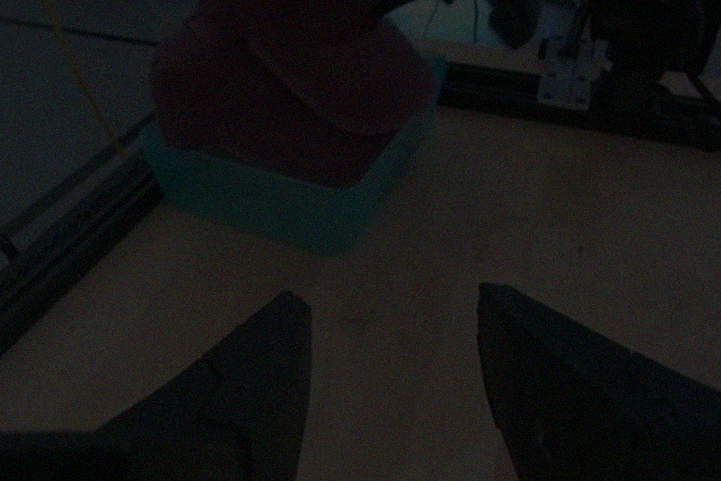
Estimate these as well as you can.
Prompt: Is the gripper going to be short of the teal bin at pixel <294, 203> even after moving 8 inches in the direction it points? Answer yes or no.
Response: yes

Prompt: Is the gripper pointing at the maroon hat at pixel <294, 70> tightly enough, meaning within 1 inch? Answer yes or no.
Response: no

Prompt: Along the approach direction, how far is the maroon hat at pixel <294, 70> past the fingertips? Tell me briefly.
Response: Something like 13.1 inches.

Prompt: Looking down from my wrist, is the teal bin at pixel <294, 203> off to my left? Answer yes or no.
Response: yes

